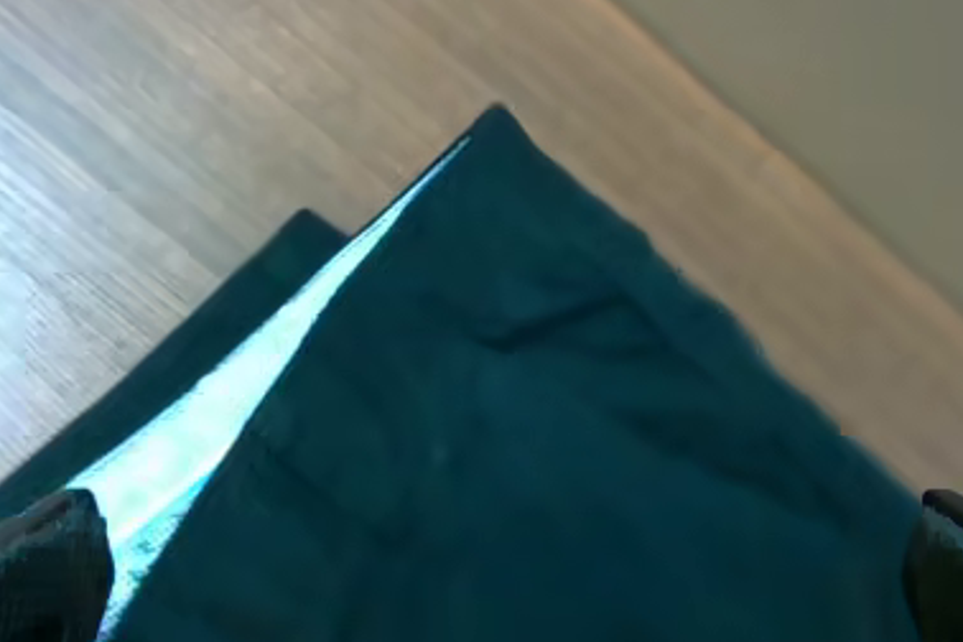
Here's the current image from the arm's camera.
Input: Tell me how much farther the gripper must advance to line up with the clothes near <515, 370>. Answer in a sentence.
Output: Counting only the direction the gripper points, the clothes near <515, 370> is ahead of the jaw tips by 16.0 centimeters.
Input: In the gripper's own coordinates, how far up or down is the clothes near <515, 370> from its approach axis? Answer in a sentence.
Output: In the end effector's frame, the vertical correction needed to align with the clothes near <515, 370> is 8.8 centimeters down.
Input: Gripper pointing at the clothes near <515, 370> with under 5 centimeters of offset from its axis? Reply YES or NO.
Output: NO.
